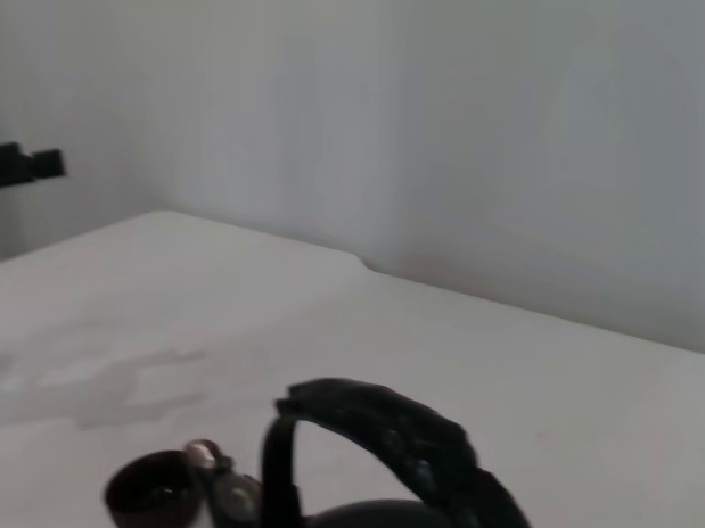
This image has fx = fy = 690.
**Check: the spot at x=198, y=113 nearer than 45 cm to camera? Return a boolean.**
False

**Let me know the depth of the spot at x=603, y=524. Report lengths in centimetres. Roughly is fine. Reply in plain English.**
34 cm, roughly.

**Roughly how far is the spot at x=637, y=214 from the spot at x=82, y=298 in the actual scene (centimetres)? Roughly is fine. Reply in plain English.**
They're about 52 cm apart.

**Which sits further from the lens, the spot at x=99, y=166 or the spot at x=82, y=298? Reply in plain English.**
the spot at x=99, y=166

